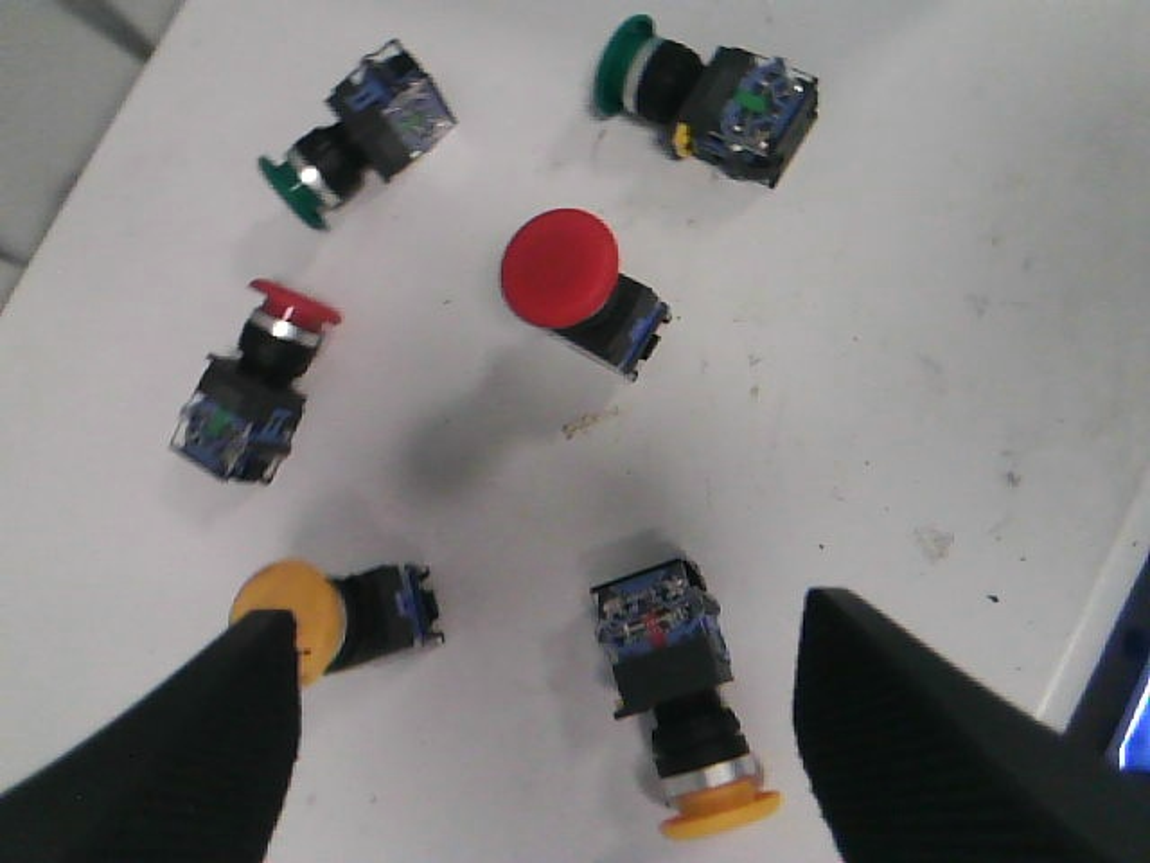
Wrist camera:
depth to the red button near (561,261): 26.7 cm
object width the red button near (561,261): 3.7 cm
